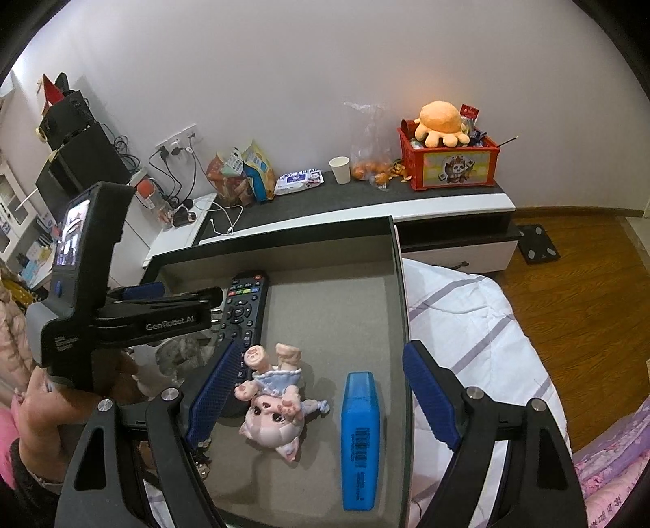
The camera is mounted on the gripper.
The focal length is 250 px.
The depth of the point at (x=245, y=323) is 218 mm.
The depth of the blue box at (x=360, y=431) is 142 mm.
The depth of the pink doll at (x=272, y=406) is 145 mm.
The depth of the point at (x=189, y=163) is 914 mm.
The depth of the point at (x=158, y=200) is 898 mm.
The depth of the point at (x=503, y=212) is 656 mm.
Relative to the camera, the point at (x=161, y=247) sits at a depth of 925 mm.
